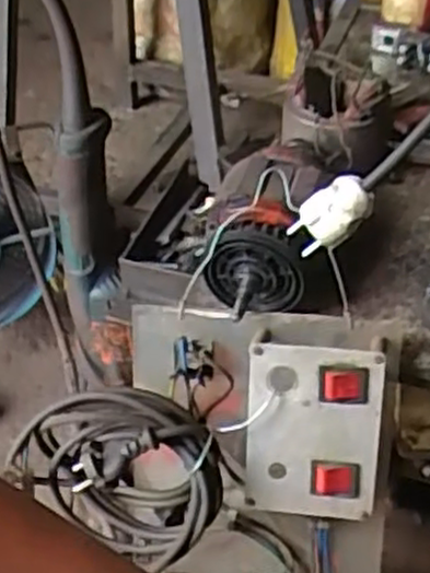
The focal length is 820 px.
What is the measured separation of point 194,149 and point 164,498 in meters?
0.69

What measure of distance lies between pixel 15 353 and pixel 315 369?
56.2 cm

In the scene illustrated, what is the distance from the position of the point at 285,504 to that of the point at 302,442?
51 mm

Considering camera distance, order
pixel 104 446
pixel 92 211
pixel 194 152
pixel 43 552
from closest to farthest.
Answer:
pixel 43 552, pixel 104 446, pixel 92 211, pixel 194 152

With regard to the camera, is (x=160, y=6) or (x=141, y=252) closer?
(x=141, y=252)

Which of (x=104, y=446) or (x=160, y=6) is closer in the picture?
(x=104, y=446)

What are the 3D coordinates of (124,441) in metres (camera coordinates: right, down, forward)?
(-0.060, 0.103, 0.539)

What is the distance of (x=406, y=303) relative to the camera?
2.037ft

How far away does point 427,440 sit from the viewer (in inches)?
27.95

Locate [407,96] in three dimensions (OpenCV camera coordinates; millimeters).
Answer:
(185, -183, 804)

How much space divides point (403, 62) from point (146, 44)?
62.4 cm

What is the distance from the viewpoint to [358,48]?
3.082 ft

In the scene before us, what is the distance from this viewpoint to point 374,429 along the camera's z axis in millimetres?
548

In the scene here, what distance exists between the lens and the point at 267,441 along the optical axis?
0.56 meters

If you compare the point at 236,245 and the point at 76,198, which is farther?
the point at 76,198

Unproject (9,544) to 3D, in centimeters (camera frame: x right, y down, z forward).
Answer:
(-6.7, 8.4, 26.3)

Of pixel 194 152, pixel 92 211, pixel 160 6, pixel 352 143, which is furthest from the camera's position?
pixel 160 6

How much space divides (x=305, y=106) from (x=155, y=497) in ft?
1.12

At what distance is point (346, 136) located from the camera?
2.212 feet

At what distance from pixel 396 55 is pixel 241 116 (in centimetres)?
51.6

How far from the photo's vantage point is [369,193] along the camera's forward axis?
531mm

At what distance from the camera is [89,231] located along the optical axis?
2.558 ft

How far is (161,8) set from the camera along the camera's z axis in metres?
1.33
